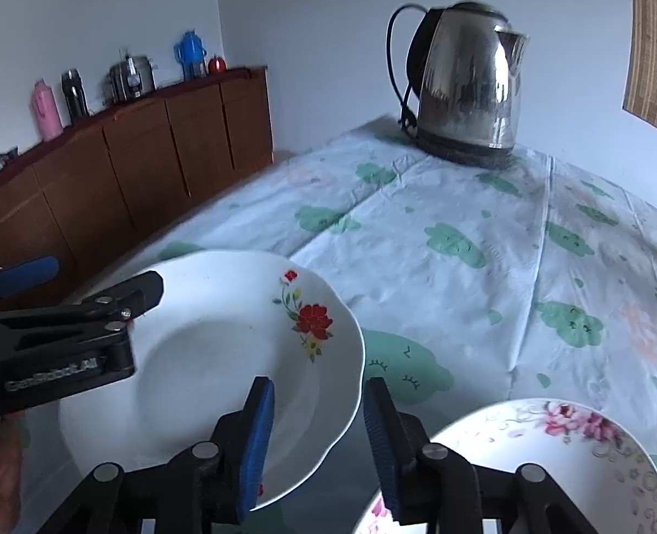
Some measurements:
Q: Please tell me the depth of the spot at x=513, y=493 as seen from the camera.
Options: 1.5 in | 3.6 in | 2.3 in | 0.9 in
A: 2.3 in
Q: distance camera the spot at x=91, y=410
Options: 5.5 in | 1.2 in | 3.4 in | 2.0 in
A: 5.5 in
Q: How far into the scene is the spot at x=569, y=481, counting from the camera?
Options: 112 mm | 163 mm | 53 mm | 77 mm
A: 112 mm
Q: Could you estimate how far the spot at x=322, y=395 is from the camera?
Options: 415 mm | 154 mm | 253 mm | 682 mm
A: 154 mm
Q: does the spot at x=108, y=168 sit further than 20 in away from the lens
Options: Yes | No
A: Yes
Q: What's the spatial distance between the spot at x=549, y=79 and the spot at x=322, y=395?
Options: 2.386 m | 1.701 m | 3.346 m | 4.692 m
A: 1.701 m
